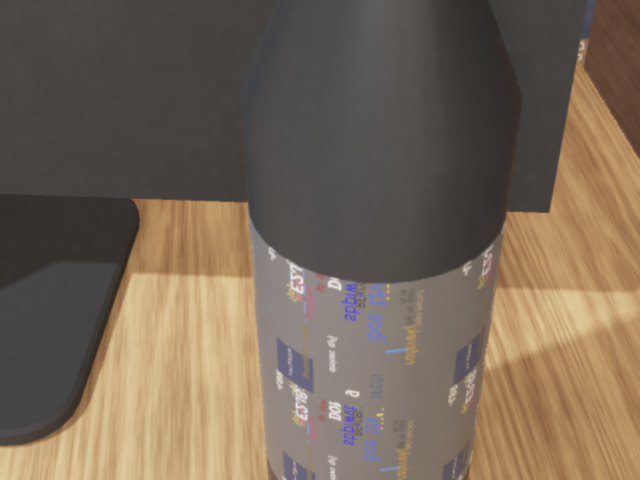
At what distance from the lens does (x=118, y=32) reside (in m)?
0.365

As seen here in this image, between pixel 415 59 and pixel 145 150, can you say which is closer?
pixel 415 59

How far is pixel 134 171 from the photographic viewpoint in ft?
1.333

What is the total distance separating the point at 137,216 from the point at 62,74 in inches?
5.50

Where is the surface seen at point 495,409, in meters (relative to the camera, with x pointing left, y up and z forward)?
(-0.075, -0.073, 0.416)

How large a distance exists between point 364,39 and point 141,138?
0.624 feet

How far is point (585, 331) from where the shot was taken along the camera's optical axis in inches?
17.75

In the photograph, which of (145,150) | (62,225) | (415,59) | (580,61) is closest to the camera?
(415,59)

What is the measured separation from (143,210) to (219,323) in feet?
0.327

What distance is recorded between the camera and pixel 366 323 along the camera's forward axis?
0.265 metres

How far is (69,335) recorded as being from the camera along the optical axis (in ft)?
1.439

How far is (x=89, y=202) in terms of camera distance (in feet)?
1.688

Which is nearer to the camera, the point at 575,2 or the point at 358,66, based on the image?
the point at 358,66

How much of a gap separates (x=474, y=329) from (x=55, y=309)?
238 mm

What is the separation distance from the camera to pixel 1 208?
1.677 feet

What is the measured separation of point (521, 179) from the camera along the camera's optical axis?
0.395m

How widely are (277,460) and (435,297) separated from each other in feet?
0.339

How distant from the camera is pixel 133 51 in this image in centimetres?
37.0

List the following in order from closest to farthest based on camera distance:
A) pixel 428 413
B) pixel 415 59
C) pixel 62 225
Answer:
pixel 415 59 → pixel 428 413 → pixel 62 225

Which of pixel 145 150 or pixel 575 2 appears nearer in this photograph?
pixel 575 2

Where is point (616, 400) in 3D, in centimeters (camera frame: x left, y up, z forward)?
(-12.8, -6.9, 41.9)

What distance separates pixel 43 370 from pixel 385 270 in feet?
0.735

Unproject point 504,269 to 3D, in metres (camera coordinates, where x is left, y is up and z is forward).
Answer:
(-0.093, -0.015, 0.485)
